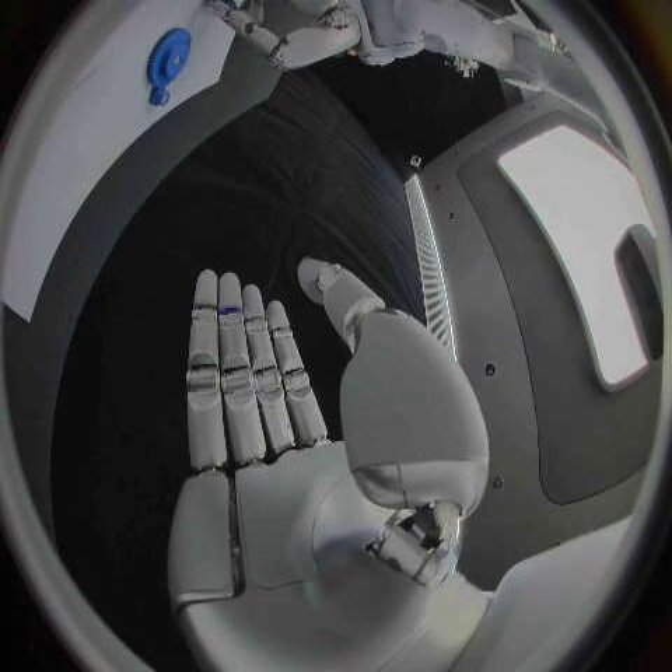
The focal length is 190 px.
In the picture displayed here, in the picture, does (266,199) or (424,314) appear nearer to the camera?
(266,199)

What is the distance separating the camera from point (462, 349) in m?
1.260

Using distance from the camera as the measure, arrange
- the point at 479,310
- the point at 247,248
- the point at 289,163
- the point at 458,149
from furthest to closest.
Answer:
the point at 458,149 → the point at 479,310 → the point at 289,163 → the point at 247,248

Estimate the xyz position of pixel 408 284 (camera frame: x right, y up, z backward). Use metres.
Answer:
(0.655, 0.341, -1.487)

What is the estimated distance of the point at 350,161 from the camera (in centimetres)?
133.3

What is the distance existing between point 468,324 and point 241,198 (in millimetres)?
1630

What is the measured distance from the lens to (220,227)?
0.544m

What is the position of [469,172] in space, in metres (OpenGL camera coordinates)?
(1.537, 1.438, -1.439)

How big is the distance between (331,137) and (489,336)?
1.757 metres

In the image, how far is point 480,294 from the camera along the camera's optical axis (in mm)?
1213

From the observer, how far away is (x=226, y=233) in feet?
1.823

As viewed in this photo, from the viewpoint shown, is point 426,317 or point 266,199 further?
point 426,317

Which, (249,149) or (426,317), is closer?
(249,149)

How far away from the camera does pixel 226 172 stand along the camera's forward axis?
58.1 cm

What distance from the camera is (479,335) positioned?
45.84 inches

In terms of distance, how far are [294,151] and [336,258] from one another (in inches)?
23.48

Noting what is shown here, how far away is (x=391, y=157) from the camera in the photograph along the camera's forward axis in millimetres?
2218

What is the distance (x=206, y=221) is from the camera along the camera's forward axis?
1.672 ft

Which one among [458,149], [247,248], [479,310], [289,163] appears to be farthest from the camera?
[458,149]

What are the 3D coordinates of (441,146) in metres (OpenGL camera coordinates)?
(1.544, 2.106, -1.834)

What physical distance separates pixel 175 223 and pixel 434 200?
2.481 m

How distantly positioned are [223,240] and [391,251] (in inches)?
48.99

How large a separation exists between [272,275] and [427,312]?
4.886 feet
